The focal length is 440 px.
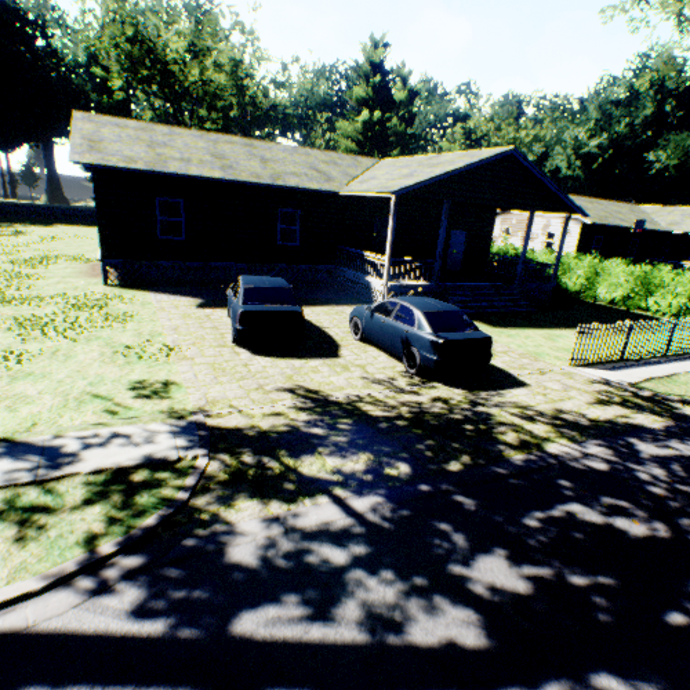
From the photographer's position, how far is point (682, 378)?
1199 cm

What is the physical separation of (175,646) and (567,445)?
693 centimetres

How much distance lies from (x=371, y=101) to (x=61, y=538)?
6289cm

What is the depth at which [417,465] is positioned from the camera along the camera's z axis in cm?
684

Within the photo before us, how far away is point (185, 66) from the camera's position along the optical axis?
48.5 metres

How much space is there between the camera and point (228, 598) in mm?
4307

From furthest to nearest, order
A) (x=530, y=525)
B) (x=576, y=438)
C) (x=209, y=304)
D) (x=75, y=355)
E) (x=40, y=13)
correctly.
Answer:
(x=40, y=13), (x=209, y=304), (x=75, y=355), (x=576, y=438), (x=530, y=525)

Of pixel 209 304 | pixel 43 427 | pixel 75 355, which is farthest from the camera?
pixel 209 304

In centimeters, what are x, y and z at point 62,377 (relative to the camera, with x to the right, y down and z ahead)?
(-576, 68, 927)

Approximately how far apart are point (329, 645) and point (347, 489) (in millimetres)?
2369

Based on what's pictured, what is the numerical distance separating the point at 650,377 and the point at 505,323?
624 cm

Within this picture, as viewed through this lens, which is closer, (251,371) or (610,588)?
(610,588)

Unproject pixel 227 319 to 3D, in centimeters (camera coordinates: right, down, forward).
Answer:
(-385, -81, 1474)

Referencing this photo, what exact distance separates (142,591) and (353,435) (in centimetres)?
399

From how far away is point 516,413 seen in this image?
352 inches

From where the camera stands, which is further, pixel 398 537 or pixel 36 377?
pixel 36 377

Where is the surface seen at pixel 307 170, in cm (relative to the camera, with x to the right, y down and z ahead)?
(-175, -824, 2142)

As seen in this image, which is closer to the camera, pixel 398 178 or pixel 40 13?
pixel 398 178

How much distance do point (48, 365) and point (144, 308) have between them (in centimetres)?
569

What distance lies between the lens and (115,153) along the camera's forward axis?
17083mm

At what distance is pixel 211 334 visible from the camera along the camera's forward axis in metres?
13.0

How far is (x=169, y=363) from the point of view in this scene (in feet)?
34.3

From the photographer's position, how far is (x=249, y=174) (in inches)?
741
